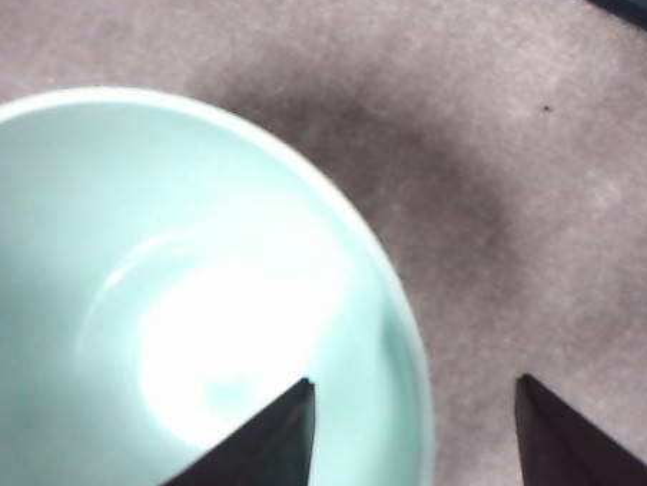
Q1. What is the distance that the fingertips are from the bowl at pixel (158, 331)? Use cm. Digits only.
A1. 7.9

